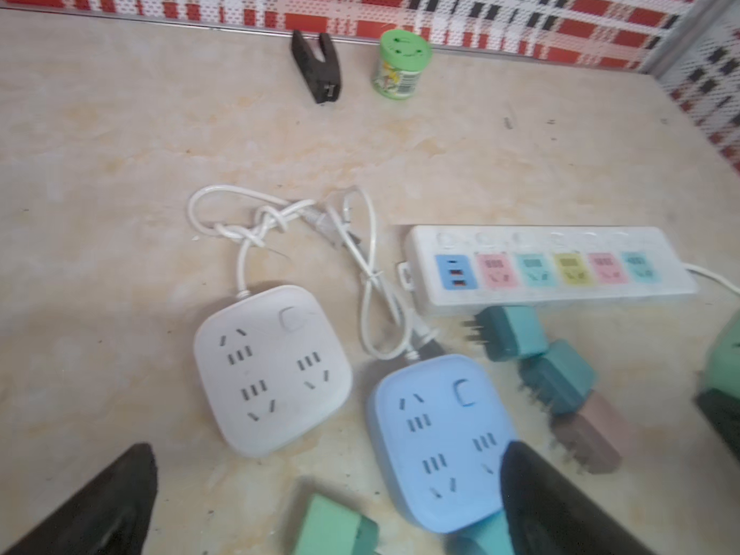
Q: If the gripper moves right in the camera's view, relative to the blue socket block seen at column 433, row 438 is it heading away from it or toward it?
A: Toward it.
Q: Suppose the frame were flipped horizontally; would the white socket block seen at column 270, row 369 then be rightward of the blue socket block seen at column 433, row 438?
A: Yes.
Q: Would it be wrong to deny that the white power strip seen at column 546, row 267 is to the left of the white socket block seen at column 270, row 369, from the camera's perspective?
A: No.
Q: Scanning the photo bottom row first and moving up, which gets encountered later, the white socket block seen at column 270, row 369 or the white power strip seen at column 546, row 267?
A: The white power strip.
